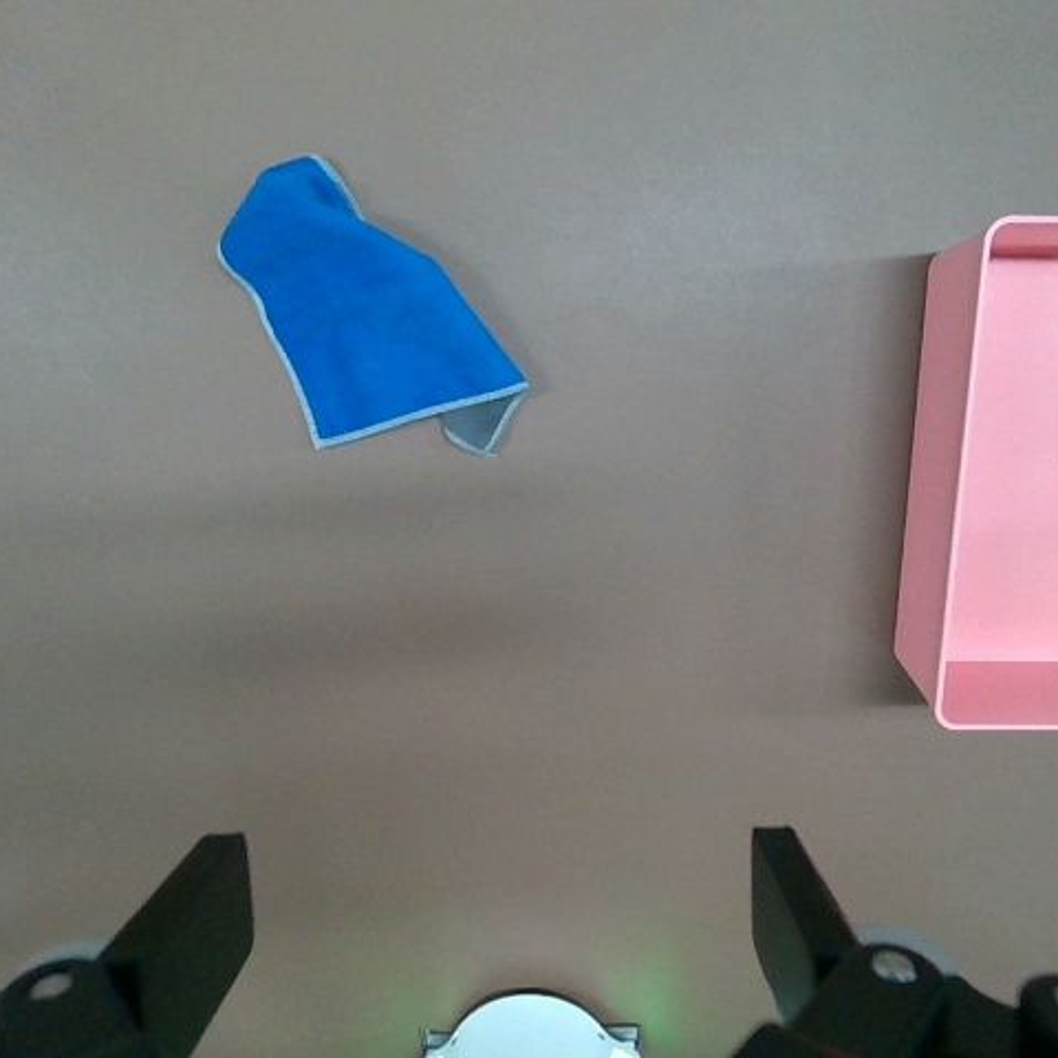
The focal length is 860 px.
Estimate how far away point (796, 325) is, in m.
0.601
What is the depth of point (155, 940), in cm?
11.5
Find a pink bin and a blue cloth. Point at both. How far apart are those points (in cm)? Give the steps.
Pink bin: pixel (920, 483), depth ~ 59.7 cm
Blue cloth: pixel (360, 309), depth ~ 59.6 cm
Difference in the image plane ~ 41.1 cm
Depth difference = 59.7 - 59.6 = 0.1 cm
Total distance = sqrt(difference in the image plane**2 + depth difference**2) = sqrt(41.1**2 + 0.1**2) = 41.1 cm
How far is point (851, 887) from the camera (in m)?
0.698
